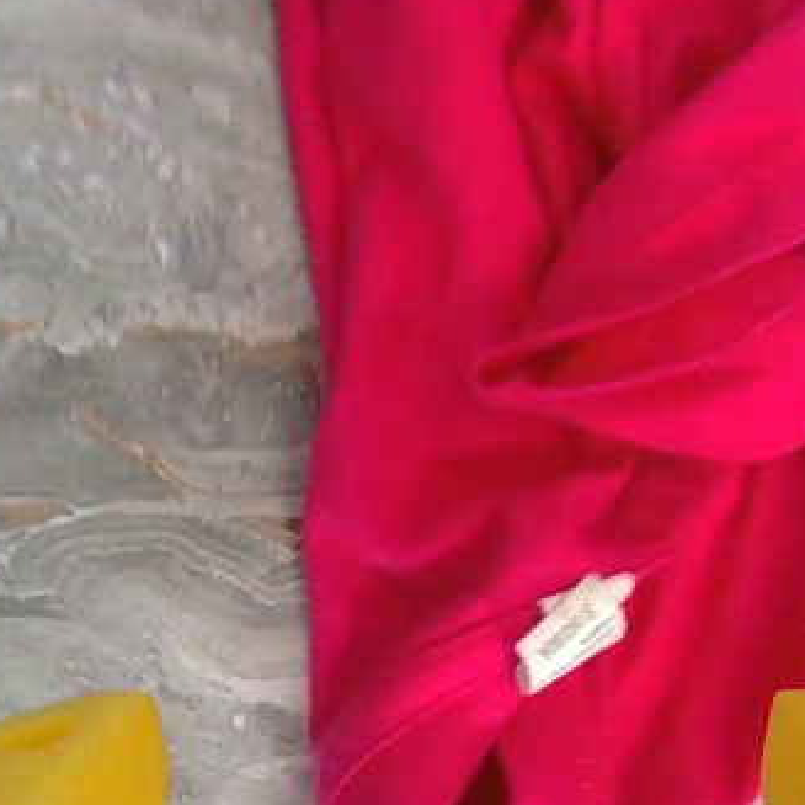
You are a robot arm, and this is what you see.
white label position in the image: (574, 636)
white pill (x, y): not in view
